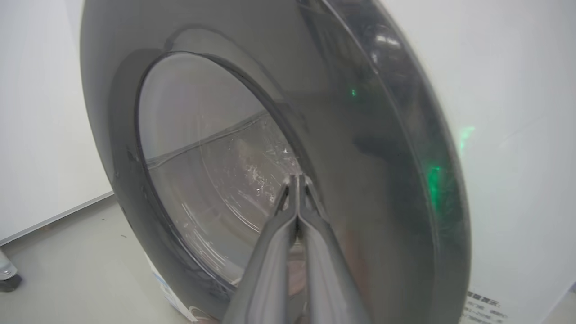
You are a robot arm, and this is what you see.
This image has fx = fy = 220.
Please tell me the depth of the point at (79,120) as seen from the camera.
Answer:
724 mm
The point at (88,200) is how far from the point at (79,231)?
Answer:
139 mm
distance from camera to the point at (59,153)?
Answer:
719 mm
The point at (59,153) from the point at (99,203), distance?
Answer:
253 mm
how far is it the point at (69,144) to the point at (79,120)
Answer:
90 mm
